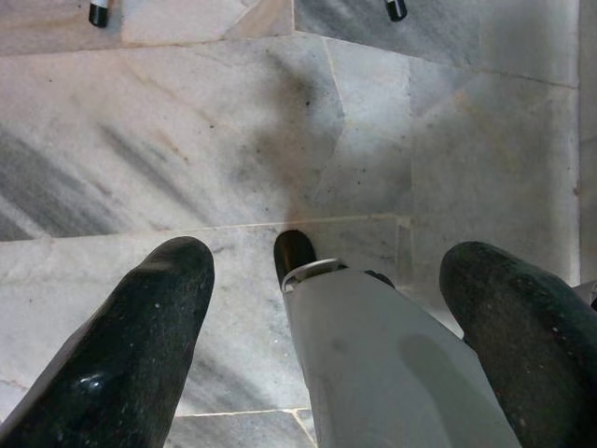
Seen from the camera, point (310, 237) lies at a depth of 65.0 centimeters.
The image puts point (246, 354) at a depth of 65.3 centimeters.
The image puts point (563, 155) at a depth of 65.5 centimeters.
The distance between the camera and point (175, 334) comes out to 7.2 centimeters.
